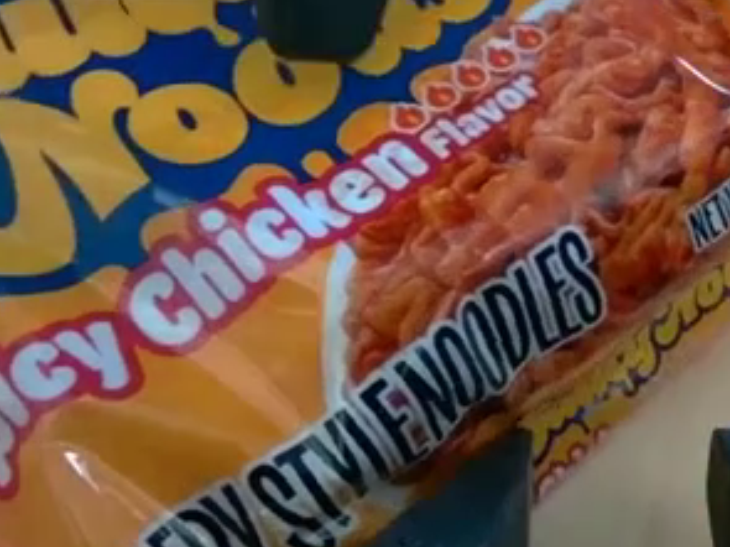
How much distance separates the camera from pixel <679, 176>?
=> 3.9 inches
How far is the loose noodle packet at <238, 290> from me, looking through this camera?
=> 3.8 inches
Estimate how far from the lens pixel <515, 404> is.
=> 3.8 inches
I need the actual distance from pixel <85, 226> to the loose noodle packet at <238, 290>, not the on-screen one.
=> 0.8 inches
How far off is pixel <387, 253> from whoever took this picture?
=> 3.8 inches
